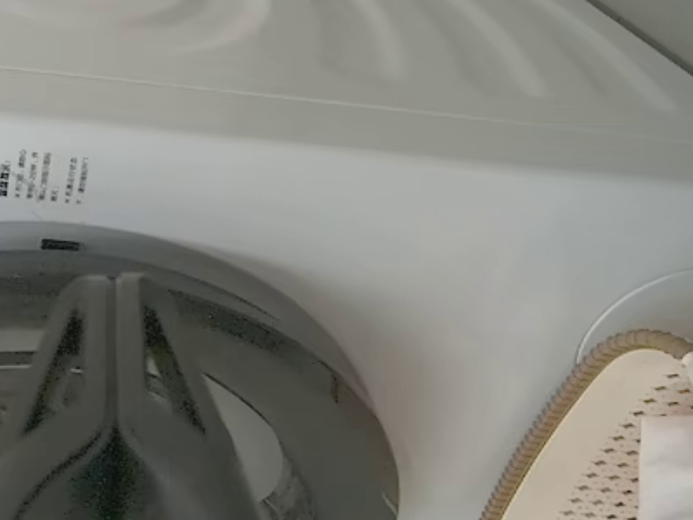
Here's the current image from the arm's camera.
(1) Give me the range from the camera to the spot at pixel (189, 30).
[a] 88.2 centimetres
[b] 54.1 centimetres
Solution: [b]
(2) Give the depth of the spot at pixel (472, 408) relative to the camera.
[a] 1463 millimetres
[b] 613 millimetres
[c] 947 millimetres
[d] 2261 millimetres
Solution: [b]
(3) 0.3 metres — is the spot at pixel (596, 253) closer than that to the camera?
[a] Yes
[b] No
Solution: [b]
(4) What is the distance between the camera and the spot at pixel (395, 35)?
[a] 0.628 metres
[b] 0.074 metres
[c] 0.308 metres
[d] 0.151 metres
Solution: [a]
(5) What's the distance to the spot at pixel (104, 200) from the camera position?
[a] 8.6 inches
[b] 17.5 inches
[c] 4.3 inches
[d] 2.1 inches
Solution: [b]
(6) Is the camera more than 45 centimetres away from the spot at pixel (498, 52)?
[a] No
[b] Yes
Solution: [b]
